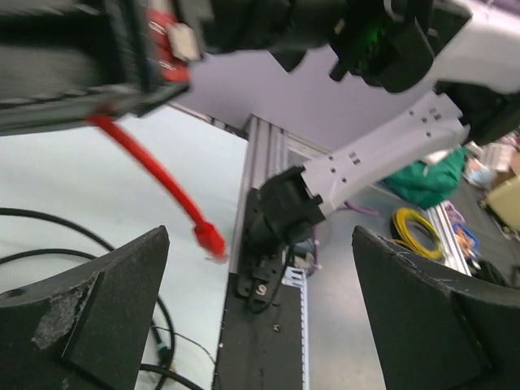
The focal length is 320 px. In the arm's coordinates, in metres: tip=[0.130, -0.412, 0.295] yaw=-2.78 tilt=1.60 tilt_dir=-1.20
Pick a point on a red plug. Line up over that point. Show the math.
Red plug: pixel (210, 239)
Where the gripper would land: (146, 370)
Error right in the image ~ -0.016 m (measured in the arm's xy plane; from this camera angle, the point appears right of the landing spot)
Error up in the image ~ 0.007 m
Image right, in the arm's axes = (cos(yaw), sin(yaw)) = (cos(-2.78), sin(-2.78)) = (-0.935, -0.354)
Image up, in the arm's axes = (-sin(yaw), cos(yaw)) = (0.354, -0.935)
Move = error right * image right + error up * image up = -0.016 * (-0.935, -0.354) + 0.007 * (0.354, -0.935) = (0.017, -0.001) m
Target = tip + move = (0.130, -0.412) + (0.017, -0.001) = (0.147, -0.413) m
Distance to move = sqrt(0.017**2 + (-0.001)**2) = 0.017 m
Lined up before moving (within 0.02 m)? 0.017 < 0.02, so yes
